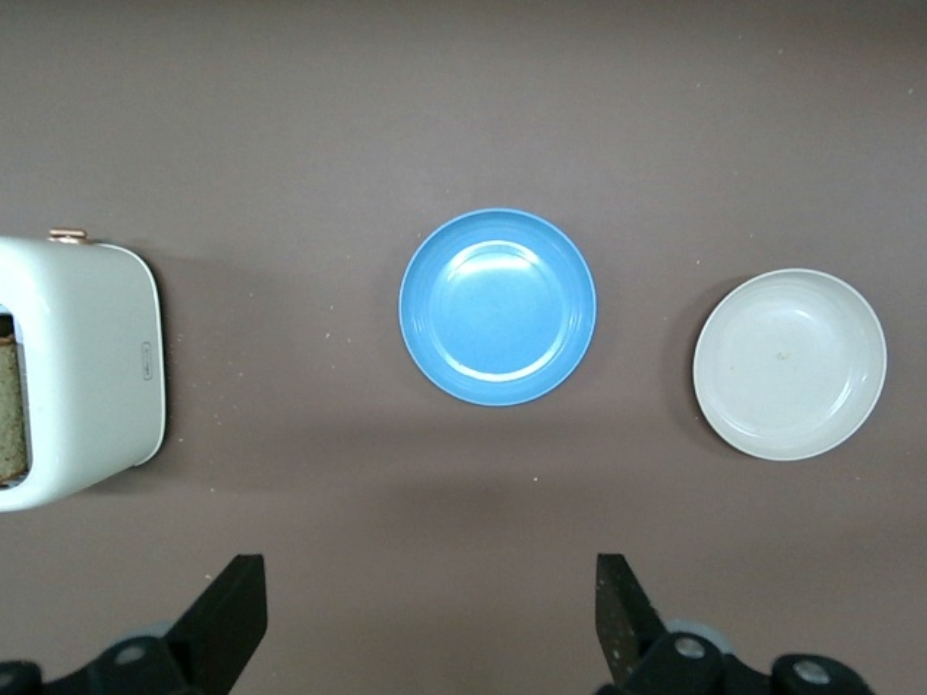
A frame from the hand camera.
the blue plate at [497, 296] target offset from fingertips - Right by 40 mm / up by 85 mm / forward by 427 mm.
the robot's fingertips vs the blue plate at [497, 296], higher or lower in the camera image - Lower.
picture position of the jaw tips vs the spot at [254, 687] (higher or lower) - Higher.
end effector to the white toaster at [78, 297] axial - 307 mm.
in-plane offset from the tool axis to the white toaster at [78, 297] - Left by 314 mm / up by 83 mm.
